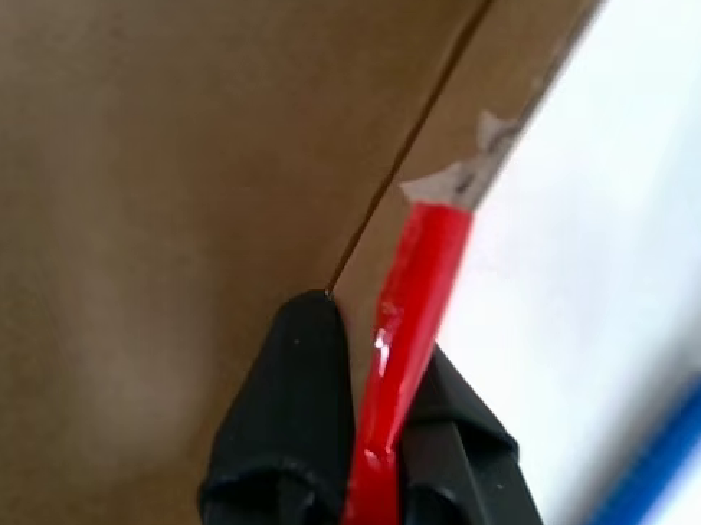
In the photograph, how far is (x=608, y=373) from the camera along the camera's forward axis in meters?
0.16

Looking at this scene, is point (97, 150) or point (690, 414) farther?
point (690, 414)

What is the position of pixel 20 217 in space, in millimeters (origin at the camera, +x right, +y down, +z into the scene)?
(-64, -9, 104)

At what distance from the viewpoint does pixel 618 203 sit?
0.16 m

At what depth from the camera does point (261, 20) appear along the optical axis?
109 mm

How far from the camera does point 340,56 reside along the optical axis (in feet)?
0.37

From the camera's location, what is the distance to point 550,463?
0.534 ft

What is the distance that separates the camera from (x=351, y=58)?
112 millimetres

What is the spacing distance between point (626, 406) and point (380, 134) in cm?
11.1

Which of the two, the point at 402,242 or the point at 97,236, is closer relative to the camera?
the point at 402,242

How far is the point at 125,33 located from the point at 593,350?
141 millimetres

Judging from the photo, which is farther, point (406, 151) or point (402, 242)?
point (406, 151)

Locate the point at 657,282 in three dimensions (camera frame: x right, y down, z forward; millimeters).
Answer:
(85, 6, 163)

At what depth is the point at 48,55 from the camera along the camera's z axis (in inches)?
4.02

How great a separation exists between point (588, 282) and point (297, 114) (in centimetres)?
9.4

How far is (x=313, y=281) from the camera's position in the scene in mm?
109

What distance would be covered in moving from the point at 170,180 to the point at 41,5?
1.61 inches

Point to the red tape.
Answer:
(418, 289)
